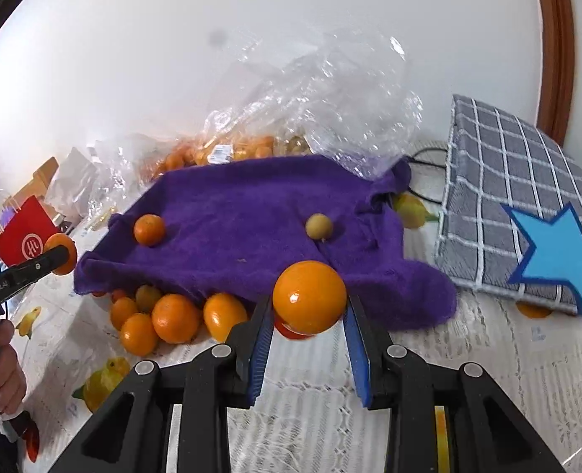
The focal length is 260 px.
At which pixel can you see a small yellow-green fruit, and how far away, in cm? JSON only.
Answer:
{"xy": [319, 225], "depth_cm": 22.9}

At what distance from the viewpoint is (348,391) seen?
135 mm

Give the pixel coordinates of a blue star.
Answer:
(534, 220)

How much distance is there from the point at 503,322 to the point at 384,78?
26.6cm

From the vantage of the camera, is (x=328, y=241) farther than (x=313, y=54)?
No

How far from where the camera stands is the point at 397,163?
0.264 m

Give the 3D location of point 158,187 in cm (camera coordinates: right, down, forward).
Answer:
(-20.6, -7.5, 35.7)

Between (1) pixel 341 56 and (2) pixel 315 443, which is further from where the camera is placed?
(1) pixel 341 56

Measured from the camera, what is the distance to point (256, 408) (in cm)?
13.6

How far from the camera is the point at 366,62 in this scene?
0.728ft

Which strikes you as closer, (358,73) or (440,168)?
(358,73)

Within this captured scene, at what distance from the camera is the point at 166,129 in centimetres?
53.1

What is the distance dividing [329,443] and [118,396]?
0.118m

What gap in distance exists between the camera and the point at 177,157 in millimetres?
470

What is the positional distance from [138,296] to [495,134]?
17.86 inches

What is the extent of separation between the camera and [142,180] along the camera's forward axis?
16.63 inches

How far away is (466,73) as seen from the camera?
0.315 meters

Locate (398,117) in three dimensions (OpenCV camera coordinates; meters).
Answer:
(0.123, -0.139, 0.258)

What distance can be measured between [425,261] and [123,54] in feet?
2.355
